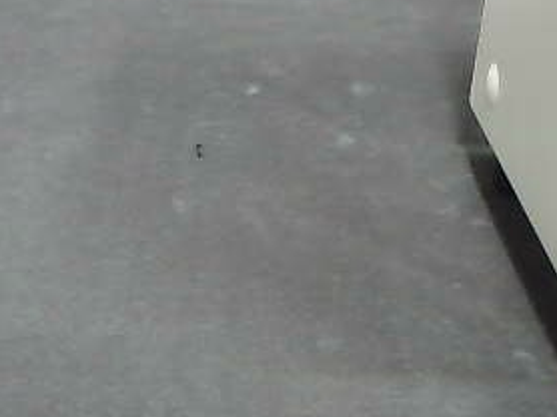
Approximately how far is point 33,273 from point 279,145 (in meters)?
0.160

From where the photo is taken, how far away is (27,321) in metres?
0.340

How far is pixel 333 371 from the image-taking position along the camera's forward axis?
318 mm

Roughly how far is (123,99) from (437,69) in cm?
19.5

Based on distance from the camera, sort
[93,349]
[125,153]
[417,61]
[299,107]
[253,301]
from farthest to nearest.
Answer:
[417,61] → [299,107] → [125,153] → [253,301] → [93,349]

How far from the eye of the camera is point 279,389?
12.20 inches

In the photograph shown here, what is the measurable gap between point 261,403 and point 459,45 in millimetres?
376

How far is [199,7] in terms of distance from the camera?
0.673 metres

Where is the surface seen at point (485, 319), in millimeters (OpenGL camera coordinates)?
(79, -43, -347)

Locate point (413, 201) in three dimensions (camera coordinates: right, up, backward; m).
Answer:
(0.063, 0.003, -0.428)

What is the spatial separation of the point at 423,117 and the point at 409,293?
17.5 centimetres

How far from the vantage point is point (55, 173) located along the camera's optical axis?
0.445 meters

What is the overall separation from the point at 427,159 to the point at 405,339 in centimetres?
15.3

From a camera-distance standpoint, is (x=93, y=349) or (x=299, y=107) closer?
(x=93, y=349)

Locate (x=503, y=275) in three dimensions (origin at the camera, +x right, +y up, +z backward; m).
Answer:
(0.093, -0.028, -0.374)

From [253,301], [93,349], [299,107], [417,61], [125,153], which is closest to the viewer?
[93,349]

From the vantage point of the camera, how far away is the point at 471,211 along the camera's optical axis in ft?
1.376

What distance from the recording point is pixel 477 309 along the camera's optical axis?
1.156 feet

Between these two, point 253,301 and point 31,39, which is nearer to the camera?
point 253,301

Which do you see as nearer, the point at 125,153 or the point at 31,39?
the point at 125,153

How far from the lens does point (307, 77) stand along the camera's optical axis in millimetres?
559

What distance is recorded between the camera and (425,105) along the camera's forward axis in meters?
0.526

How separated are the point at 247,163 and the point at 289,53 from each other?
0.515 ft
